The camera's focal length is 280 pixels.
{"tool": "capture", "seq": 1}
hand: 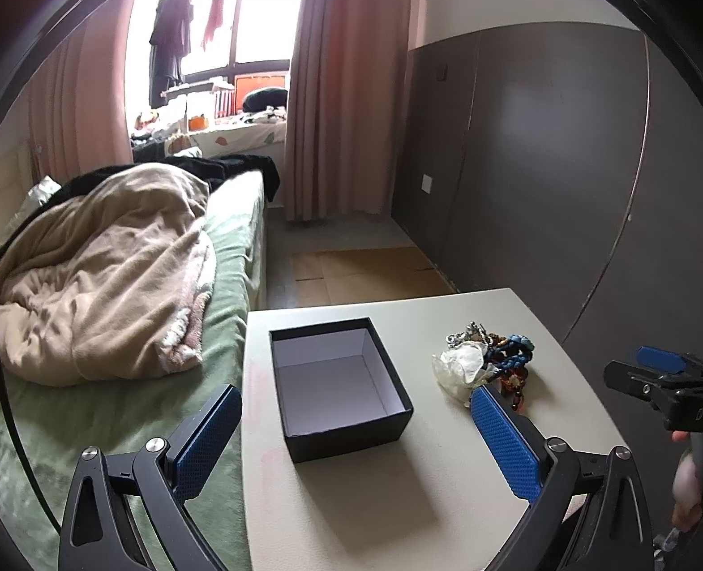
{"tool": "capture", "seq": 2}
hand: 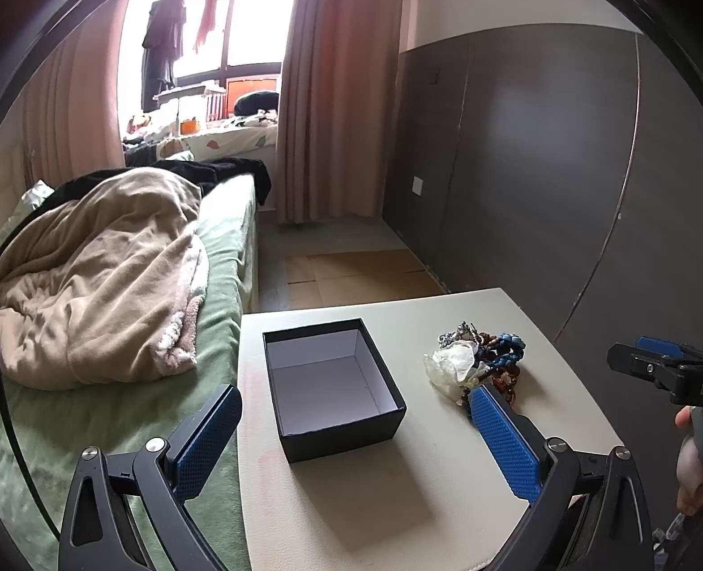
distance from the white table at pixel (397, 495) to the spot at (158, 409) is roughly 26 cm
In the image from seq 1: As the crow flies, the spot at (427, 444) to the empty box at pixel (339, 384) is 11 cm.
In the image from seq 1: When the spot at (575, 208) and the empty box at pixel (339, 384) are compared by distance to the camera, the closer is the empty box at pixel (339, 384).
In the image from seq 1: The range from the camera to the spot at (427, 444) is 22 cm.
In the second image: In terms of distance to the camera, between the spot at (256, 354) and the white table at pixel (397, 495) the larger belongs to the spot at (256, 354).
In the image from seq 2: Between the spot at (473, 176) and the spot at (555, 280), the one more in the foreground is the spot at (555, 280).
